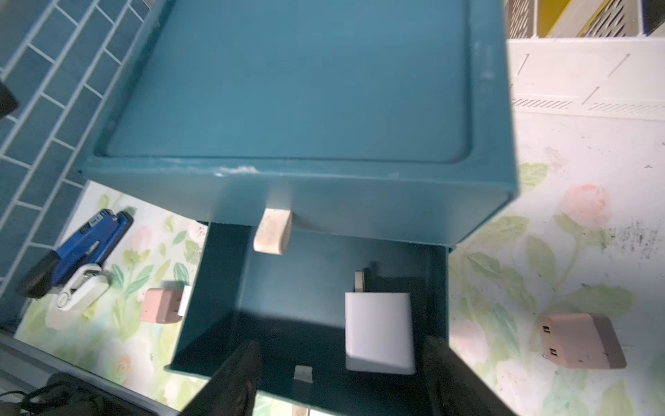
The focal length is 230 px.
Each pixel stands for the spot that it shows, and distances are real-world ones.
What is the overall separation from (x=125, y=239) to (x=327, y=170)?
479 millimetres

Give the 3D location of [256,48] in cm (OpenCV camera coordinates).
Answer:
(-3.7, -7.3, 11.1)

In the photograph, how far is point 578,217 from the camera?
25.4 cm

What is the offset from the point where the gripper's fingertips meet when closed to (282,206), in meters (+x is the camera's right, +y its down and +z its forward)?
(-0.025, -0.054, 0.017)

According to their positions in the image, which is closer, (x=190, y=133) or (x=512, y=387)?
(x=190, y=133)

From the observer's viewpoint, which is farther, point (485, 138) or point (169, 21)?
point (169, 21)

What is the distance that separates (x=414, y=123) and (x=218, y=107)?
0.084 meters

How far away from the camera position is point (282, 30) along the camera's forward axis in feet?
0.364

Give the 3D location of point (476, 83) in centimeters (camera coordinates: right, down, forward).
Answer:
(4.8, -4.1, 7.8)

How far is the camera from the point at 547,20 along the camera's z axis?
0.292 m

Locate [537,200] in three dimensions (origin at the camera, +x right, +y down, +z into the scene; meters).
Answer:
(0.234, -0.015, 0.268)

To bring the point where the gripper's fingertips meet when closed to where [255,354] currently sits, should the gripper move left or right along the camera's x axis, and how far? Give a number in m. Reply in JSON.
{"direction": "left", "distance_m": 0.031}

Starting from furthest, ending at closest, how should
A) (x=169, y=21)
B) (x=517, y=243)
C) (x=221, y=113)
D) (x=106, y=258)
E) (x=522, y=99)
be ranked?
1. (x=106, y=258)
2. (x=522, y=99)
3. (x=517, y=243)
4. (x=169, y=21)
5. (x=221, y=113)

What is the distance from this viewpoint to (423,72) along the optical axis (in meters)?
0.085

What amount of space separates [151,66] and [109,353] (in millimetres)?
411

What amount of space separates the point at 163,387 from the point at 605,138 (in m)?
0.617

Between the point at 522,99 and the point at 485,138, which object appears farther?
the point at 522,99

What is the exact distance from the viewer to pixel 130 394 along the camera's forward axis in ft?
1.021

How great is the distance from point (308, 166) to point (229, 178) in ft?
0.112

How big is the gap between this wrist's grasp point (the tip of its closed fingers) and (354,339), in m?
0.085

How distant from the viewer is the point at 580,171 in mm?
267

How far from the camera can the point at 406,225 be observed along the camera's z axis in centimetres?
11.0

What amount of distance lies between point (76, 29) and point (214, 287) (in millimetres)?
615

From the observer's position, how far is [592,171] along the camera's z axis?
0.264 metres

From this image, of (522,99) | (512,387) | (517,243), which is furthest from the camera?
(522,99)

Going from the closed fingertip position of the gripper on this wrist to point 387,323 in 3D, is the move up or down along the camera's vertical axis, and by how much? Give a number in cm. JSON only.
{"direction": "down", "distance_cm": 2.4}

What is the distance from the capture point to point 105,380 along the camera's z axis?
0.328m
